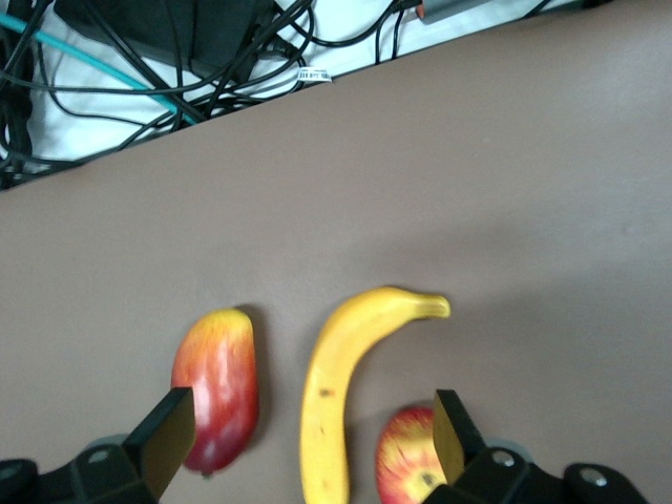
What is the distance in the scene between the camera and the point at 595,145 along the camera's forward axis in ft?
1.05

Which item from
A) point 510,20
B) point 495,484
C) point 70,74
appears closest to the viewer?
point 495,484

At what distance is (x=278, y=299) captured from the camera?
0.34 metres

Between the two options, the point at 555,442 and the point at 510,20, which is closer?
the point at 555,442

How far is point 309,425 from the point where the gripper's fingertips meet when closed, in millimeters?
140

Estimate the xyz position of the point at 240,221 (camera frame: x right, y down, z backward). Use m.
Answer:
(-0.084, -0.030, -0.350)

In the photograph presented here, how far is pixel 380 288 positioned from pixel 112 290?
235 millimetres

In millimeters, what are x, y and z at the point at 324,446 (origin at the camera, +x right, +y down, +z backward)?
(-10, 136, -289)

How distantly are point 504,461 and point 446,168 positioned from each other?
10.44 inches

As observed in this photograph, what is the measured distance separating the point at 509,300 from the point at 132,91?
1.181 feet

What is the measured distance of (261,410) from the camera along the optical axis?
336mm

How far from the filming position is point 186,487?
0.34 metres

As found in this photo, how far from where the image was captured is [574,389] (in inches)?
12.14

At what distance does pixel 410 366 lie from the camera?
1.067ft

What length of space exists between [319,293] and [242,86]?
7.63 inches

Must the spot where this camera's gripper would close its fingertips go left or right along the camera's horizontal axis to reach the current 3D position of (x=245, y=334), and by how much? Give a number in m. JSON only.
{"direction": "left", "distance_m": 0.061}

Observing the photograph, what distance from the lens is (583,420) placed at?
306mm

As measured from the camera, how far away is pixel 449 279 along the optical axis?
326 millimetres

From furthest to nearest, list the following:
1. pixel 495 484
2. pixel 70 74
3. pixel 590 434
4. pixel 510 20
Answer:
1. pixel 70 74
2. pixel 510 20
3. pixel 590 434
4. pixel 495 484

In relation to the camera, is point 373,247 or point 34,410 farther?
point 34,410

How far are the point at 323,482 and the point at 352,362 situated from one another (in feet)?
0.28

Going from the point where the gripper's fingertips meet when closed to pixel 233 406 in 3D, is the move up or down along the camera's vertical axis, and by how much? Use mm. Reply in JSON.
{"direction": "down", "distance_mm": 45}

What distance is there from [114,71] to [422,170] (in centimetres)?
28.8

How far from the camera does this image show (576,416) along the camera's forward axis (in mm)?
307

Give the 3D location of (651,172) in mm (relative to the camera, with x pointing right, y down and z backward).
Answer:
(242, -65, -313)

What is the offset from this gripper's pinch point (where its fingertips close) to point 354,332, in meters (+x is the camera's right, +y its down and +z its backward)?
(0.021, -0.007, -0.134)

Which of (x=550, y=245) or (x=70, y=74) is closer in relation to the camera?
(x=550, y=245)
